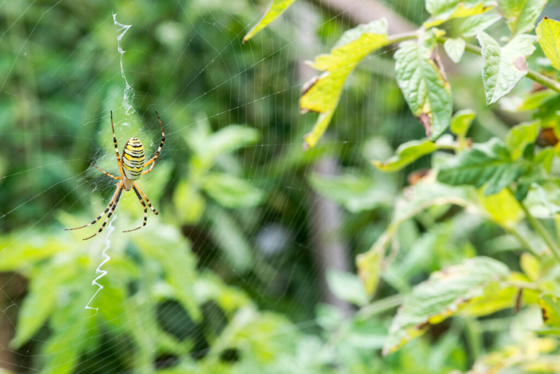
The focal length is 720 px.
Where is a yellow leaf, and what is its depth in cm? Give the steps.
Pixel: (337, 72)
Edges: (304, 145), (382, 19)
Size in pixels = √((382 - 304)² + (145 - 19)²) = 148 px
True size ≈ 5.3 cm
Depth = focal length × true size / size in pixels = 720 × 5.3 / 148 = 25.8 cm
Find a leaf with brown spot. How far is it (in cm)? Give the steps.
Pixel: (449, 298)
Edges: (383, 346), (507, 268)
Size in pixels = √((507 - 383)² + (346 - 268)²) = 146 px
True size ≈ 5.8 cm
Depth = focal length × true size / size in pixels = 720 × 5.8 / 146 = 28.6 cm
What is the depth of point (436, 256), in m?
0.394
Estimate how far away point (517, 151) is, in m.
0.273
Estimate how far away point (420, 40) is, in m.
0.251
